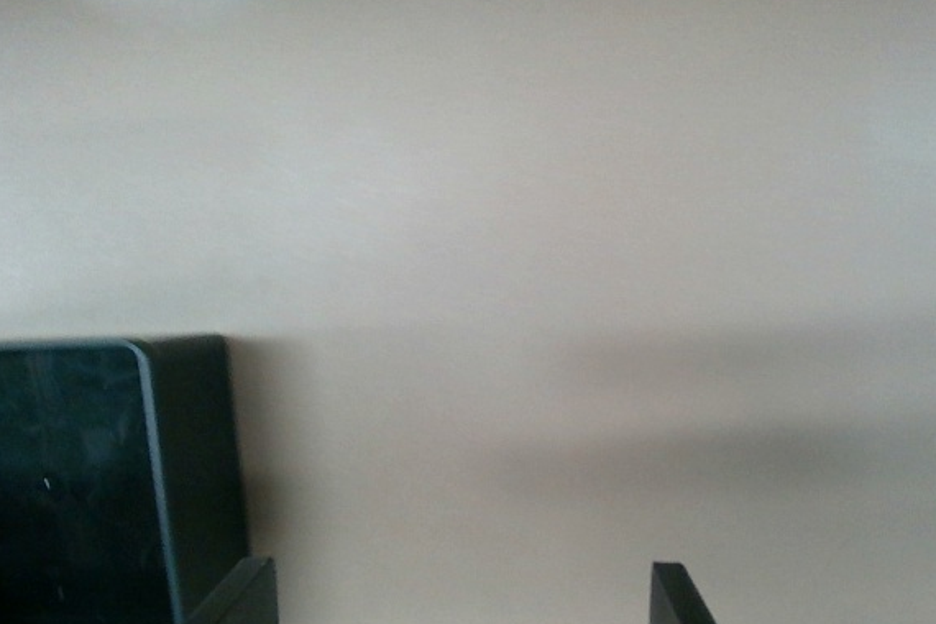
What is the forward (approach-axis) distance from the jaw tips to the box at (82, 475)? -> 303mm
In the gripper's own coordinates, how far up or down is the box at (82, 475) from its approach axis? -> down: 72mm
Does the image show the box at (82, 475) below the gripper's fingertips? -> no
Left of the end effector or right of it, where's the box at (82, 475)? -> left
